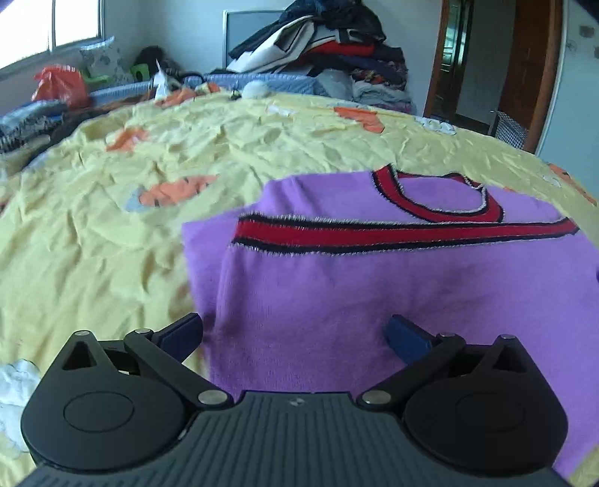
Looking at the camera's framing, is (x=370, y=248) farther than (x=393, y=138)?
No

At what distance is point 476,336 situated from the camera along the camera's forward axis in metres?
0.15

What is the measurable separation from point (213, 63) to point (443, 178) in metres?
2.54

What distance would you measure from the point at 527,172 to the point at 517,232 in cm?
30.6

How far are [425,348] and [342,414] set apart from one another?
0.05 meters

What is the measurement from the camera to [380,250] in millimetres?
199

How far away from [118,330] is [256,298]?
0.300 ft

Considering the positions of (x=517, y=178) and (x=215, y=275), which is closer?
(x=215, y=275)

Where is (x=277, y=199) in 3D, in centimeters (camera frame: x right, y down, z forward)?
(-1.5, -4.2, 22.7)

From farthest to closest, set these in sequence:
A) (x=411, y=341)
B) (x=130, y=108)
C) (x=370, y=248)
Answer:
1. (x=130, y=108)
2. (x=370, y=248)
3. (x=411, y=341)

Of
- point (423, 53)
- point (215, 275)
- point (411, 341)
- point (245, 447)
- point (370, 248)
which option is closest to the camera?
point (245, 447)

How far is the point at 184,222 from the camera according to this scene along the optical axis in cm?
21.7

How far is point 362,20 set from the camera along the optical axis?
1.29 meters

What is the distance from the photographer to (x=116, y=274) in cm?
17.4

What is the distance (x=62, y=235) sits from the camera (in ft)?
0.64

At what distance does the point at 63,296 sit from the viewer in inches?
6.05

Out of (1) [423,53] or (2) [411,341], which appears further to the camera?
(1) [423,53]

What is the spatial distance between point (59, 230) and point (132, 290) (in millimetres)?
131

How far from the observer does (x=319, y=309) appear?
16.2 cm

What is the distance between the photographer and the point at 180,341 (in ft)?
0.36

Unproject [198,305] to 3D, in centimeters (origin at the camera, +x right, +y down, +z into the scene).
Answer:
(-5.7, 3.2, 15.6)

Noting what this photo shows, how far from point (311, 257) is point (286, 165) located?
148mm

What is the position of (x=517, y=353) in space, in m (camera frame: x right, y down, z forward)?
(0.074, 0.034, 0.066)
